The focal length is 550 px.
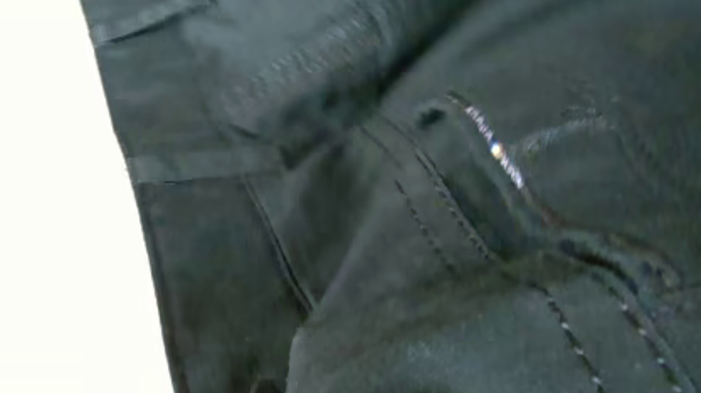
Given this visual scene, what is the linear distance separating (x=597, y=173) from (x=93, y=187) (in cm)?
21.4

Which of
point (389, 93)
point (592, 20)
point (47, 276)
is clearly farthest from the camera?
point (47, 276)

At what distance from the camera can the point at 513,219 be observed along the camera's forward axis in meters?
0.185

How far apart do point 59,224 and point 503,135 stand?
0.207m

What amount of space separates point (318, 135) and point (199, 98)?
56 mm

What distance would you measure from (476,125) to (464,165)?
1.6 centimetres

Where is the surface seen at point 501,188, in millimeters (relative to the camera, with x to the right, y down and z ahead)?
(51, -2, 192)

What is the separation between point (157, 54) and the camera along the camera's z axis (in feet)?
0.785

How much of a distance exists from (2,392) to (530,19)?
0.309 m

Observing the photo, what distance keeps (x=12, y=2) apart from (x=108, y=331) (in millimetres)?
164

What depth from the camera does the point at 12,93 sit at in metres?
0.248

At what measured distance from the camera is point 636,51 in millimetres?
192

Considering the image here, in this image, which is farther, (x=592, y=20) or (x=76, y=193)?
(x=76, y=193)

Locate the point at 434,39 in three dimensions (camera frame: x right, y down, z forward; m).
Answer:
(0.033, -0.062, 0.223)

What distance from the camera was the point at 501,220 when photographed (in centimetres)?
18.7

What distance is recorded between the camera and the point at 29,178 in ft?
0.832

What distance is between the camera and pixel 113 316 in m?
0.260

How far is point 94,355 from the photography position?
0.264 meters

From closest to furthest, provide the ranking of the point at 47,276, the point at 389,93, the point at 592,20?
the point at 592,20, the point at 389,93, the point at 47,276

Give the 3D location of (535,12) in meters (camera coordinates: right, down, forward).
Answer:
(0.066, -0.066, 0.205)

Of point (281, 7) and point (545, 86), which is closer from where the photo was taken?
point (545, 86)

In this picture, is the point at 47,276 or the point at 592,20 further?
the point at 47,276

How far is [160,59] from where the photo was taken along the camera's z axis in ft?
0.786
